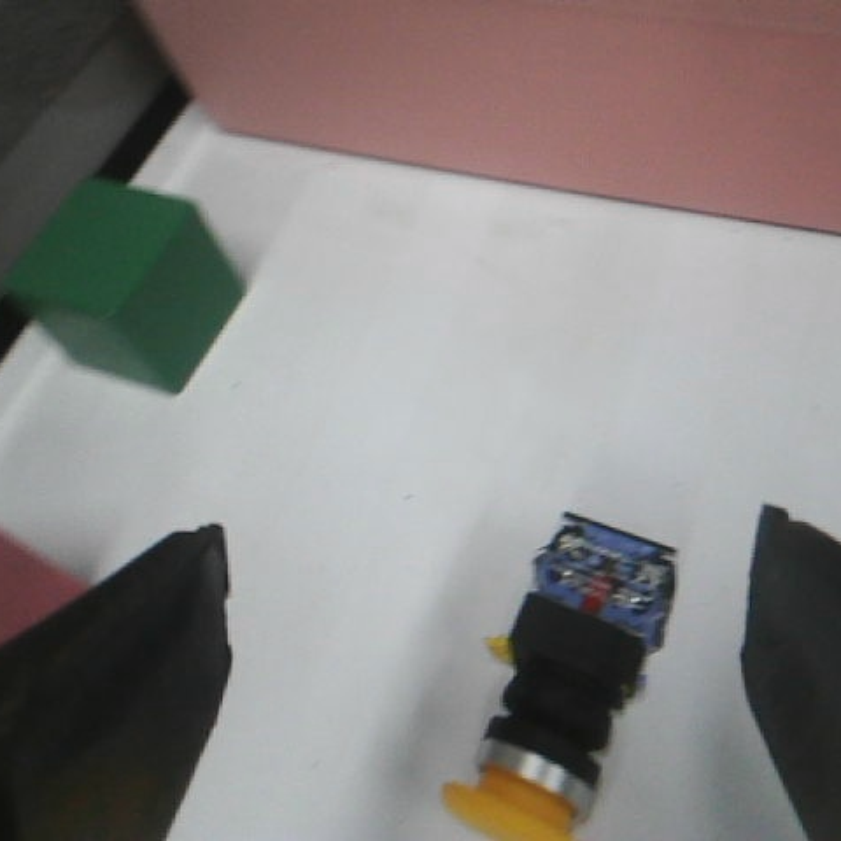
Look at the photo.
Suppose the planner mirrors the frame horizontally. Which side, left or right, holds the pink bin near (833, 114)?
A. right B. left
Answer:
B
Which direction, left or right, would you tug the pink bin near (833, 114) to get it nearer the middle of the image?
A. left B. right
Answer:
A
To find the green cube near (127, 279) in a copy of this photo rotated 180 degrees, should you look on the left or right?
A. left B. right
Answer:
B
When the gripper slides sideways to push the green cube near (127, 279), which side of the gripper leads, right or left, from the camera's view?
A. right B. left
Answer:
B
